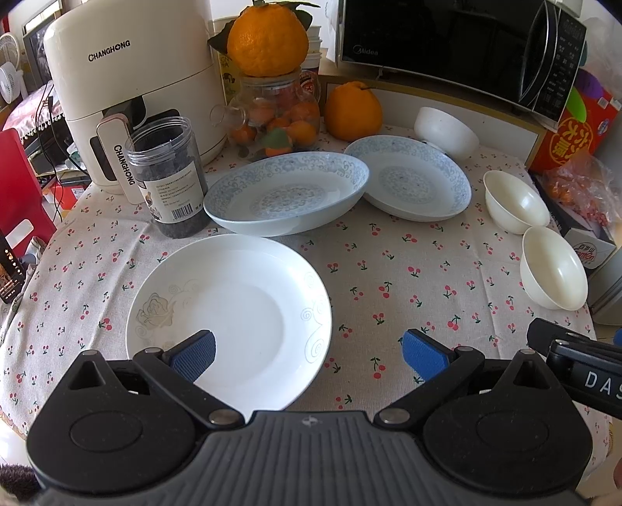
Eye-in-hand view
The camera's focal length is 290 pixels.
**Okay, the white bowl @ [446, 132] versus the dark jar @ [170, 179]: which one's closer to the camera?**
dark jar

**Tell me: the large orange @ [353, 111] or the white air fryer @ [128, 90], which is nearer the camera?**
white air fryer

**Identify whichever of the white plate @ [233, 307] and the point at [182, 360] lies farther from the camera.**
white plate @ [233, 307]

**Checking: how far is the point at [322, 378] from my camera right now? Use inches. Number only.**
8.8

